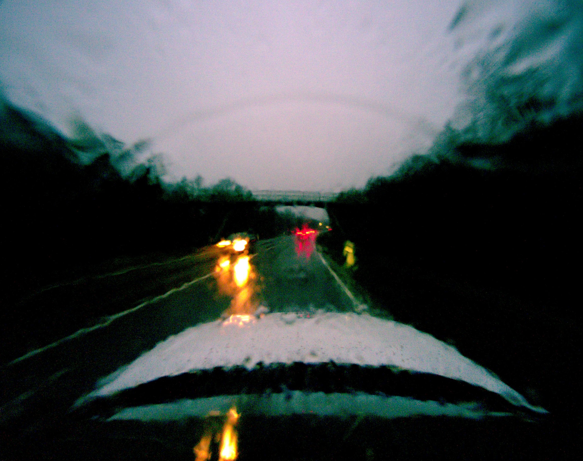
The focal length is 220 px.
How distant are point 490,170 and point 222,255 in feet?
50.0

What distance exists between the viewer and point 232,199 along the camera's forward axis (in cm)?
2682

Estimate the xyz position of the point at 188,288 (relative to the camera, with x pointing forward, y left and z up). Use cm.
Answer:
(611, 300, -163)

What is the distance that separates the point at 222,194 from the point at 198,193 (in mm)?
3002

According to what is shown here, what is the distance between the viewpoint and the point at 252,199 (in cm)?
2779

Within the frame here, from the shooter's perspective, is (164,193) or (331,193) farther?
(331,193)

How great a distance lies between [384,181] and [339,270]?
10.5 m

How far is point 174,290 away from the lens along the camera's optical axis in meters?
5.64

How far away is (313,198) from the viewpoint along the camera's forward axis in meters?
31.1

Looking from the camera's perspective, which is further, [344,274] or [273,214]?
[273,214]

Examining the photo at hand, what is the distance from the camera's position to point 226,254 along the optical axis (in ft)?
52.0

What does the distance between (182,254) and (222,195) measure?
1580 cm

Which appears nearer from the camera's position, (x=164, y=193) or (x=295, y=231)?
(x=164, y=193)

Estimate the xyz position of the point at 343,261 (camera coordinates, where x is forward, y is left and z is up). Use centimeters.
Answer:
(897, -199, -133)

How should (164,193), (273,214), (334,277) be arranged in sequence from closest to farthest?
(334,277) → (164,193) → (273,214)

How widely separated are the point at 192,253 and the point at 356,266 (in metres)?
12.1

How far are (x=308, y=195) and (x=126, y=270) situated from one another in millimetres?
24186

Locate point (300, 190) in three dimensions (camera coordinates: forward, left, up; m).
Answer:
(30.20, -0.66, 5.34)

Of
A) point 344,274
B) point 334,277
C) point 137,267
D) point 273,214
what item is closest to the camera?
point 334,277

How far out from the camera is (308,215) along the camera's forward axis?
4771cm

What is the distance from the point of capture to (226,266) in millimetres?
9320

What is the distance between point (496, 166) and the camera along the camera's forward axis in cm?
688

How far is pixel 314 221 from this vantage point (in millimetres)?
47615
